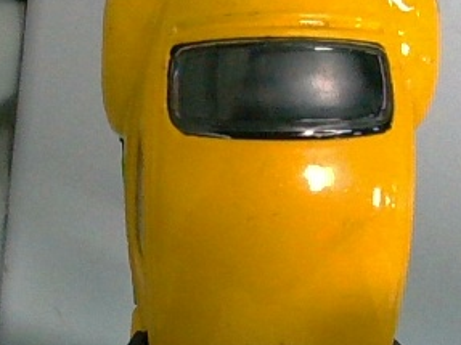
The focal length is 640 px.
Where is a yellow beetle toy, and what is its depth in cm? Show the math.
Position in the image: (273, 15)
Endpoints: (124, 157), (413, 157)
Size in pixels = 413 − 124 = 289 px
Real size ≈ 3.7 cm
Depth = focal length × real size ÷ size in pixels = 640 × 3.7 ÷ 289 = 8.2 cm
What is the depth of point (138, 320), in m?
0.097
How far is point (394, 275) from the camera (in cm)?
8.2
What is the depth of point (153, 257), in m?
0.082
